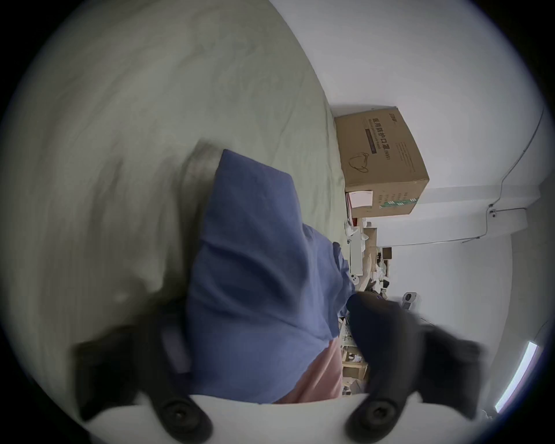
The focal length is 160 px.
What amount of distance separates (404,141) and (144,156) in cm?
113.0

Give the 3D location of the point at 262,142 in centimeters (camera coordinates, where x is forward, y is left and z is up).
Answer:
(14.0, 1.4, 7.4)

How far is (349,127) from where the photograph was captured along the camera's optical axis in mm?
910

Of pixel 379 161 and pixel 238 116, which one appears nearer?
pixel 238 116

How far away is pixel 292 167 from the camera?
0.643 ft

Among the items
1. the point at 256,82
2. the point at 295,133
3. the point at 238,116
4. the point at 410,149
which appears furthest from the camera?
the point at 410,149

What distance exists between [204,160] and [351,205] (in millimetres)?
1040

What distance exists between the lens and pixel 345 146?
0.884 metres

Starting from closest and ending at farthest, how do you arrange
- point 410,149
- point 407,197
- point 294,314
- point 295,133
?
point 294,314, point 295,133, point 410,149, point 407,197

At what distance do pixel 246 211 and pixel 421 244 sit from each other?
3532mm

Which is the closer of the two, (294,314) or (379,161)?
(294,314)

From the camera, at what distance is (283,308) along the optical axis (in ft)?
0.239

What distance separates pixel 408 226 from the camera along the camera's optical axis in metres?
2.313

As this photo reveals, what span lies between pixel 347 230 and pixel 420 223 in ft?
8.708

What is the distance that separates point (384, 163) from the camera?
743 mm

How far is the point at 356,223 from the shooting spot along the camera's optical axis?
1238 millimetres

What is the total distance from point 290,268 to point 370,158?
96.0 cm

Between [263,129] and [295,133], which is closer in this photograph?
[263,129]

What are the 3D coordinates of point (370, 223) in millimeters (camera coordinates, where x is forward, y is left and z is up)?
(2528, -1573, -9)

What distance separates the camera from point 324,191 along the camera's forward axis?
0.344 metres

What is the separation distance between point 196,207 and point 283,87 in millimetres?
238

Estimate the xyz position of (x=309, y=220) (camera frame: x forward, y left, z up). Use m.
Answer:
(0.236, -0.046, 0.003)

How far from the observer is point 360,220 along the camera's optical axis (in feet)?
4.637
